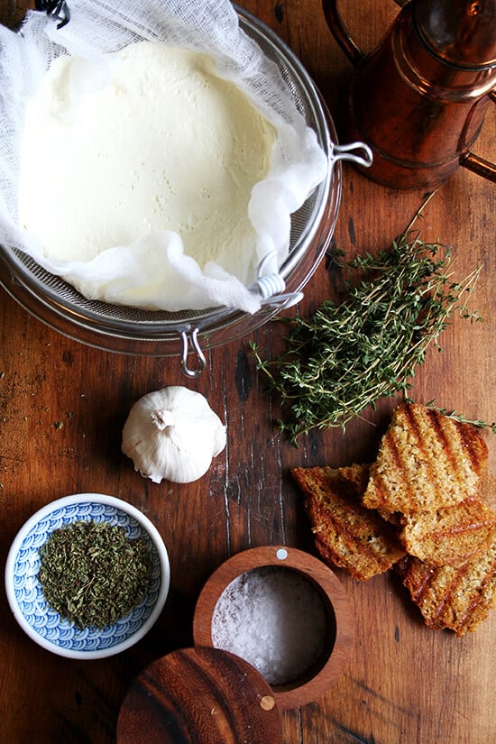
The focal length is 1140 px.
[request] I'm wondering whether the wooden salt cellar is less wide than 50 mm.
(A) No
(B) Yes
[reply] (A) No
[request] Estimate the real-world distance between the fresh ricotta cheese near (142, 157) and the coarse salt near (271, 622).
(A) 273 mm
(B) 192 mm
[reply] (A) 273 mm
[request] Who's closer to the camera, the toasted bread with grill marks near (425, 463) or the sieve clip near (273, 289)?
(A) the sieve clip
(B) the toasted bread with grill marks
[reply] (A) the sieve clip
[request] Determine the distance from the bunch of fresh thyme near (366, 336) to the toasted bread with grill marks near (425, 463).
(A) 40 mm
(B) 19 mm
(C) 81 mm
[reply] (C) 81 mm
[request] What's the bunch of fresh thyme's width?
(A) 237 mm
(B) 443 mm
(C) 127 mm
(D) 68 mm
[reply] (D) 68 mm
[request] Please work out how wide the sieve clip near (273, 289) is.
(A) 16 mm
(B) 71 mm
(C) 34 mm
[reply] (A) 16 mm
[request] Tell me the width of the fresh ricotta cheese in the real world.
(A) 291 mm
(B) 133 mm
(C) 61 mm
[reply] (B) 133 mm
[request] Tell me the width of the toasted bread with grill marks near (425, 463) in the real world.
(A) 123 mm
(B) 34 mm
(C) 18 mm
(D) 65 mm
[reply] (D) 65 mm
